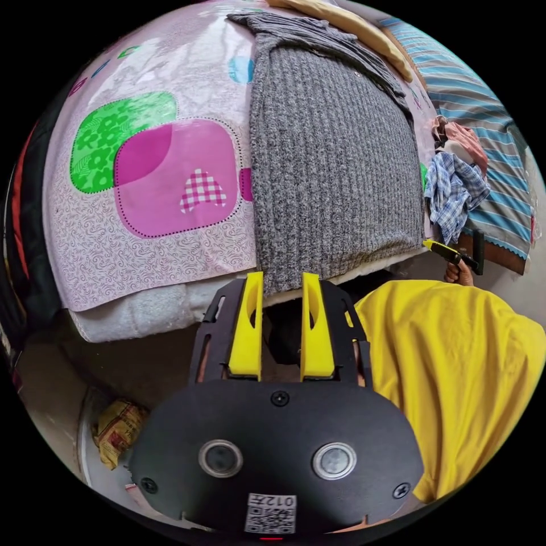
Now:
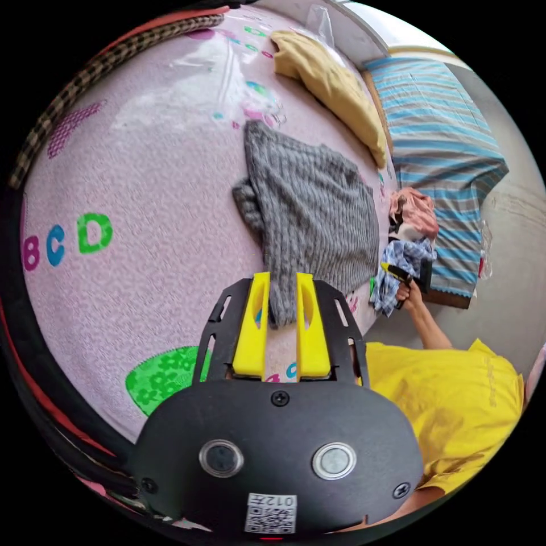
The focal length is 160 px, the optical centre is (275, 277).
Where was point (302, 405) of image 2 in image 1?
on the gripper
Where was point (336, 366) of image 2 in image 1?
on the gripper
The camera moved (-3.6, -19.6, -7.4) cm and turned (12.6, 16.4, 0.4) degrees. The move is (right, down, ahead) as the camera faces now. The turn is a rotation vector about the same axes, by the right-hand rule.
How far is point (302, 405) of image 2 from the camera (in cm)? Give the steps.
Same point in image 1: it moves with the camera, so can't triangulate
Depth by eye: about 4.4 cm
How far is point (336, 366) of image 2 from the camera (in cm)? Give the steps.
Same point in image 1: it moves with the camera, so can't triangulate
Depth by eye: about 6.2 cm
